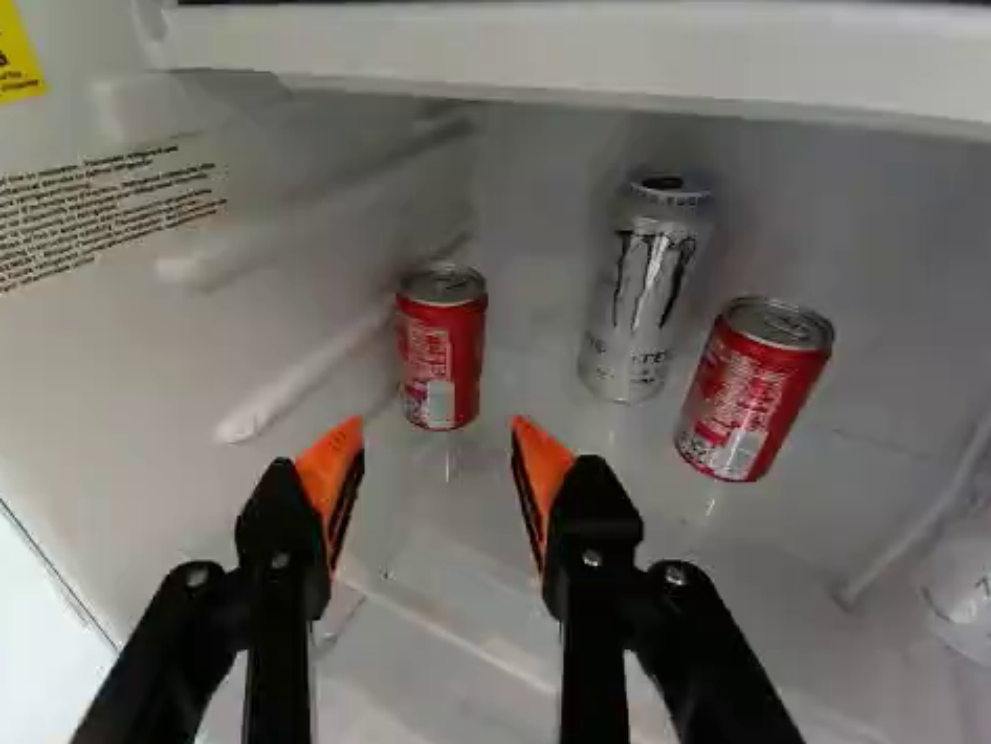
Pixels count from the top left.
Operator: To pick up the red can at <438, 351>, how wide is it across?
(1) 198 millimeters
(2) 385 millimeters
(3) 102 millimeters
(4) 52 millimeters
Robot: 4
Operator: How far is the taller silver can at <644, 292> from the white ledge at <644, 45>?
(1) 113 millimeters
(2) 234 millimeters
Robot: 2
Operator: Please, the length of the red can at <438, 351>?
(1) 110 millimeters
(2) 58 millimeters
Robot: 1
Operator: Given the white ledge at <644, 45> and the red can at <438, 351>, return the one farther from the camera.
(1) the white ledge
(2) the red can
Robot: 2
